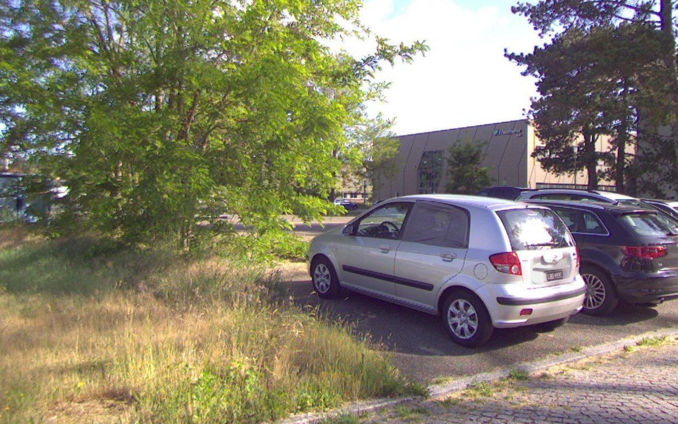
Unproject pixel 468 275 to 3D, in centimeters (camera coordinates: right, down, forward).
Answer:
(130, 61, 562)

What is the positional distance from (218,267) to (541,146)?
51036 mm

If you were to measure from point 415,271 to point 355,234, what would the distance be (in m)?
1.25

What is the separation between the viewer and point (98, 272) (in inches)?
311

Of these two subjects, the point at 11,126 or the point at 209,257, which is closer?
the point at 209,257

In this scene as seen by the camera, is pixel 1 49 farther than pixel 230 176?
No

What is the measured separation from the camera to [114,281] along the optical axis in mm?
7643

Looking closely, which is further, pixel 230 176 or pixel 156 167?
pixel 230 176

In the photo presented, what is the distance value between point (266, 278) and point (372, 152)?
41619 mm

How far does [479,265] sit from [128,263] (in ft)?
17.8

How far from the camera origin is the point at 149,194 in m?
7.16

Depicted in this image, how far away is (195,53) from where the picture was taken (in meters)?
7.84

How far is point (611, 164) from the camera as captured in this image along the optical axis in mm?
45285

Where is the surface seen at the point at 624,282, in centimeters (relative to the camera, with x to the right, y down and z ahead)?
(359, 85, 712)

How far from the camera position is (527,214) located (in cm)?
665

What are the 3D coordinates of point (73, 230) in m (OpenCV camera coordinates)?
(-5.47, 0.37, 11.09)

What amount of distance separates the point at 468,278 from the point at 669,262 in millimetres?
3414

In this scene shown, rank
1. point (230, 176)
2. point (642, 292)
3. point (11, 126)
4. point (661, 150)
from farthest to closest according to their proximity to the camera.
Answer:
point (661, 150) → point (11, 126) → point (230, 176) → point (642, 292)

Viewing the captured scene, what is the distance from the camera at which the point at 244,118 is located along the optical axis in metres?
8.90

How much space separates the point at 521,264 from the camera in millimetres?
5542

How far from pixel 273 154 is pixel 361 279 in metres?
2.35

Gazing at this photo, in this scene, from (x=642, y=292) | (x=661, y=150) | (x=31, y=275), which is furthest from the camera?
(x=661, y=150)

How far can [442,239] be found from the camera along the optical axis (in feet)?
19.7
